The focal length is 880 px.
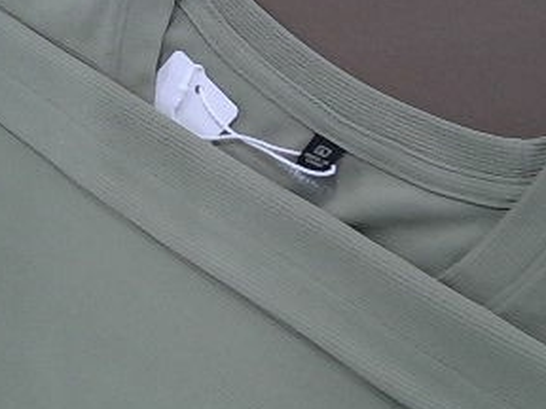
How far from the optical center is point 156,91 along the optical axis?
366mm

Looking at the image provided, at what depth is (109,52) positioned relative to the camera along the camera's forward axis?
0.373 m

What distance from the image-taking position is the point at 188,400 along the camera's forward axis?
1.185 feet

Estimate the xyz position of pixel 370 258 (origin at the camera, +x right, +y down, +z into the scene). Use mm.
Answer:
(38, 21, 339)

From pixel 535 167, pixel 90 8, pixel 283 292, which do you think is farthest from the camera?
pixel 90 8

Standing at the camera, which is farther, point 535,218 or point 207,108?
point 207,108

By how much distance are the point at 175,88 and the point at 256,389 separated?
0.418ft

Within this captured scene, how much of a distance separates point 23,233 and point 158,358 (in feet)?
0.271

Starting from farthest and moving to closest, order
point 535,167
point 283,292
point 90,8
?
point 90,8, point 283,292, point 535,167

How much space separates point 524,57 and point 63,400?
0.236 meters

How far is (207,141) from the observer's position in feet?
1.178

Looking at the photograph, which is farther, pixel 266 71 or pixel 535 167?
pixel 266 71

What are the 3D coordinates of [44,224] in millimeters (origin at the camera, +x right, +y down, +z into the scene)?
(-99, 9, 382)

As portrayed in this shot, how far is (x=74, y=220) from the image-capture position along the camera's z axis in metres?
0.378

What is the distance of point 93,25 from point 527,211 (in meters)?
0.196

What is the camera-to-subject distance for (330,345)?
344mm

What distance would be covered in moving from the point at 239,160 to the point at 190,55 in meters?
0.049

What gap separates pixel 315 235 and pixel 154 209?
70 millimetres

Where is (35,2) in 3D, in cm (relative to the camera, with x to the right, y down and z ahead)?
(-10.5, -8.9, 38.4)

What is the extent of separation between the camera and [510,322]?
0.326 meters

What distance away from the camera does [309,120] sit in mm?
345

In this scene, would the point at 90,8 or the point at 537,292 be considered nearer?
the point at 537,292

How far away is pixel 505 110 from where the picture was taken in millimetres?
326
